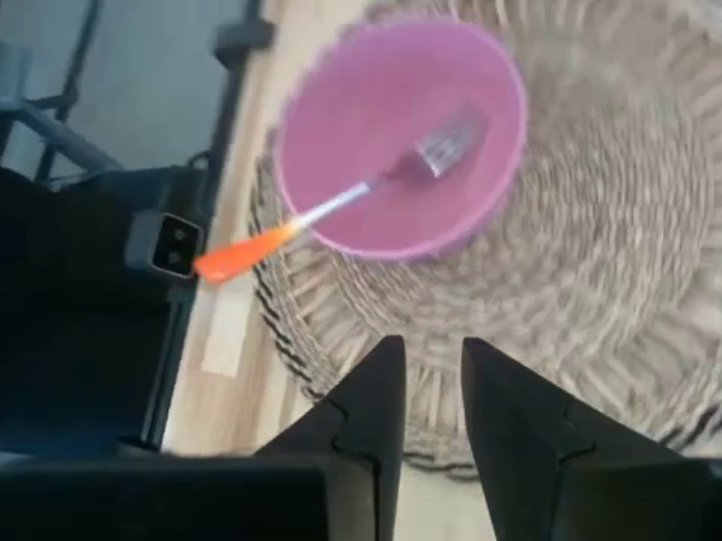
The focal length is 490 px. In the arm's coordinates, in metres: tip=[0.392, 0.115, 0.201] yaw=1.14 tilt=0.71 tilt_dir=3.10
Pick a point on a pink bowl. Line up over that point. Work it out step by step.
Pink bowl: at (411, 69)
Spot straight below the gripper: (508, 393)
Gap right in the image ≈ -0.043 m
Gap up in the image ≈ 0.198 m
Image right, in the arm's axes = (cos(yaw), sin(yaw)) = (cos(1.14), sin(1.14)) = (0.418, 0.909)
Image up, in the arm's axes = (-sin(yaw), cos(yaw)) = (-0.909, 0.418)
Move = gap right * image right + gap up * image up = -0.043 * (0.418, 0.909) + 0.198 * (-0.909, 0.418) = (-0.198, 0.044) m
Target = tip + move = (0.392, 0.115) + (-0.198, 0.044) = (0.194, 0.159) m
Distance to move = sqrt((-0.198)^2 + 0.044^2) = 0.203 m
Lined up already (within 0.02 m)? 0.203 >= 0.02, so no
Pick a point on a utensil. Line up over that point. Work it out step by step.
Utensil: at (438, 152)
Spot straight below the gripper: (508, 393)
Gap right in the image ≈ -0.033 m
Gap up in the image ≈ 0.156 m
Image right, in the arm's axes = (cos(yaw), sin(yaw)) = (cos(1.14), sin(1.14)) = (0.418, 0.909)
Image up, in the arm's axes = (-sin(yaw), cos(yaw)) = (-0.909, 0.418)
Move = gap right * image right + gap up * image up = -0.033 * (0.418, 0.909) + 0.156 * (-0.909, 0.418) = (-0.156, 0.035) m
Target = tip + move = (0.392, 0.115) + (-0.156, 0.035) = (0.236, 0.150) m
Distance to move = sqrt((-0.156)^2 + 0.035^2) = 0.160 m
Lined up already (within 0.02 m)? 0.160 >= 0.02, so no
